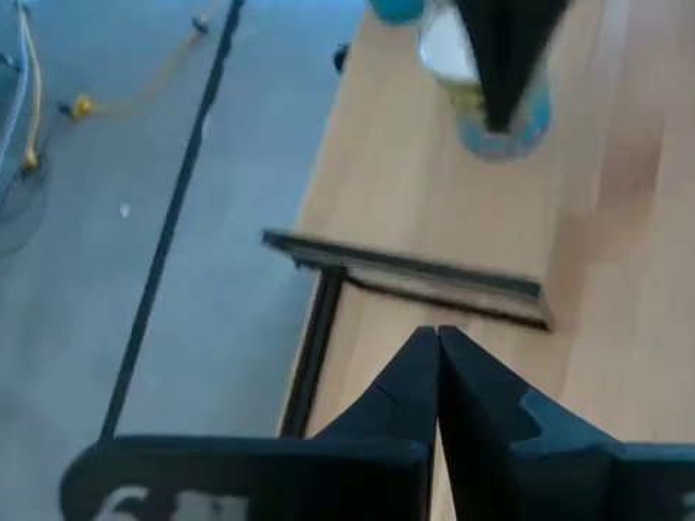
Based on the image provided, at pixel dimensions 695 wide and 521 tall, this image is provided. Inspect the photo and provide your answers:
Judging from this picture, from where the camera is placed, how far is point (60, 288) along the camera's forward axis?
2.073 metres

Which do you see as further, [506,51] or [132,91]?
[132,91]

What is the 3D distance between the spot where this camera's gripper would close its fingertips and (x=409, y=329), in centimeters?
37.4

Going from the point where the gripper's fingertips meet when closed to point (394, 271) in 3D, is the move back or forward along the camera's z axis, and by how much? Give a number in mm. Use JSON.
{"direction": "forward", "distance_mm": 197}

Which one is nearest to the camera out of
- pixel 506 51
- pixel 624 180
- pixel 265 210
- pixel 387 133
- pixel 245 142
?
pixel 506 51

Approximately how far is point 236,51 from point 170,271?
3.067ft

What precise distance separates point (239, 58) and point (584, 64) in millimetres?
1874

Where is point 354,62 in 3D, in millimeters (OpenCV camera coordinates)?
(6, -167, 399)

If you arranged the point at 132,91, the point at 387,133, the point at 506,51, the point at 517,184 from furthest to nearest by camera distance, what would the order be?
the point at 132,91
the point at 387,133
the point at 517,184
the point at 506,51

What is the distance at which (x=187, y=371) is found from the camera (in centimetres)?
166.8

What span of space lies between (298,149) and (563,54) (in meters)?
1.433

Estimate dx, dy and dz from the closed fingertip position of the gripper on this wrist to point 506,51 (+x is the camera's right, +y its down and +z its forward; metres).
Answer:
(0.042, -0.103, 0.071)

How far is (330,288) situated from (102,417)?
5.393ft

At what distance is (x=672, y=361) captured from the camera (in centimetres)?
36.4

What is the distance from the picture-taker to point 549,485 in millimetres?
45

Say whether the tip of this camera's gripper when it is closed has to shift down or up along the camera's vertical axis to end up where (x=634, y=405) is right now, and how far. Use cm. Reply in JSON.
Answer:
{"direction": "down", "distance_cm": 10.2}

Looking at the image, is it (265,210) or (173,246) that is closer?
(265,210)

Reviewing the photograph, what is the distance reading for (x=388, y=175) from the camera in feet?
1.177

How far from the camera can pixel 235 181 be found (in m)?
1.790

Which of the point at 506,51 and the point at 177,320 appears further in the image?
the point at 177,320

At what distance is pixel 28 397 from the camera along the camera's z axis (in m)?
1.988

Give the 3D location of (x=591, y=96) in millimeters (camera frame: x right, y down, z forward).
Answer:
(244, -165, 448)

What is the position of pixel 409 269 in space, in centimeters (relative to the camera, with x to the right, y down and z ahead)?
(4.0, 0.6, 29.9)

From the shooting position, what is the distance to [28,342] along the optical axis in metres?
2.075

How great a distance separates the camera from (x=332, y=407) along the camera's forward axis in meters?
0.491

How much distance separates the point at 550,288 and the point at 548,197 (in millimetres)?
151

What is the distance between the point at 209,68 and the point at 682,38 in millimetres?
1921
